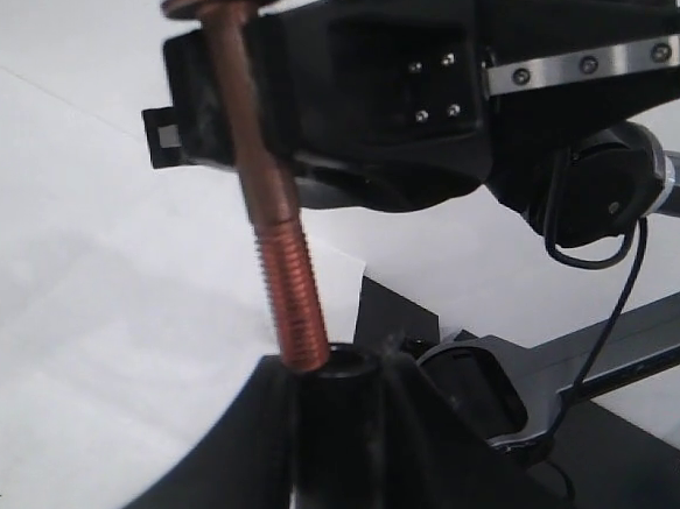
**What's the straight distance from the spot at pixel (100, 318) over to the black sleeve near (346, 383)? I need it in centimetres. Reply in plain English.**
The distance of the spot at pixel (100, 318) from the black sleeve near (346, 383) is about 43.0 centimetres.

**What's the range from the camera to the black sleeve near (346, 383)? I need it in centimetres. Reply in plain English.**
Seen from the camera, the black sleeve near (346, 383) lies at a depth of 10.1 centimetres.

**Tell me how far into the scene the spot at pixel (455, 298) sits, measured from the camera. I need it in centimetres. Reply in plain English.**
The z-distance from the camera to the spot at pixel (455, 298) is 72.3 centimetres.

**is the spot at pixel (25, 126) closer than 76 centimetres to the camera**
yes

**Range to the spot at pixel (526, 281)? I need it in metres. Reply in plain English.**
The camera sees the spot at pixel (526, 281) at a depth of 0.690 metres.

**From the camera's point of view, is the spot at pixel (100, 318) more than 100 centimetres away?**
no

